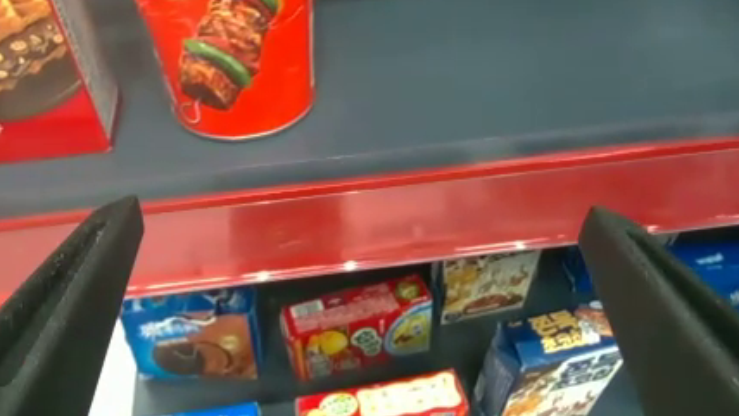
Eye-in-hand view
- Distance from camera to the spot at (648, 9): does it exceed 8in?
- Yes
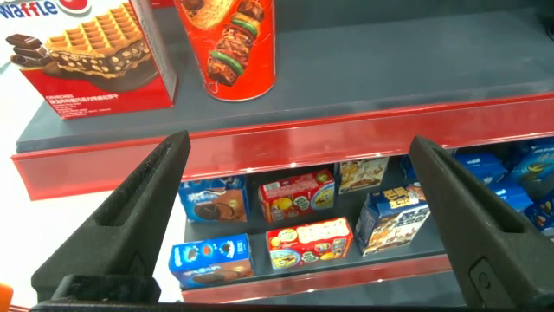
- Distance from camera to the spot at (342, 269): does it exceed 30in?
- No
